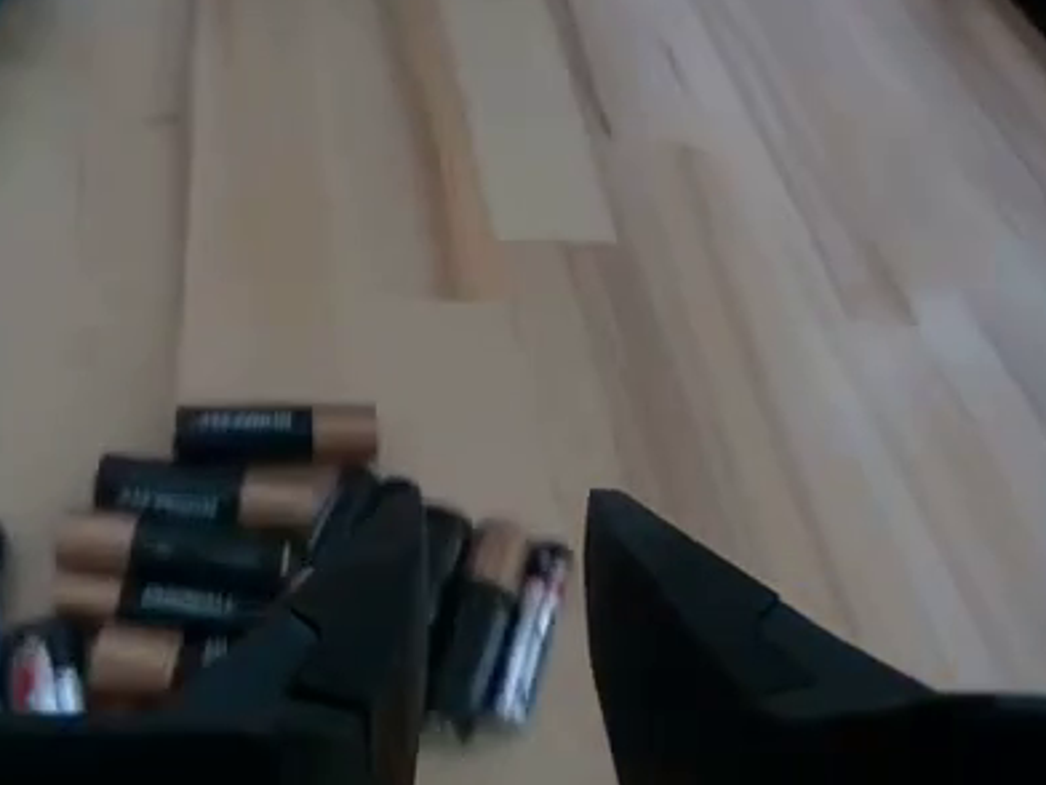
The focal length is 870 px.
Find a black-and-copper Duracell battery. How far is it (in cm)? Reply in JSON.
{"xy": [222, 433], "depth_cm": 20.3}
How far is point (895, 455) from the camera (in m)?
0.245
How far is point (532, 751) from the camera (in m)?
0.183
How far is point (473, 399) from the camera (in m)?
0.233
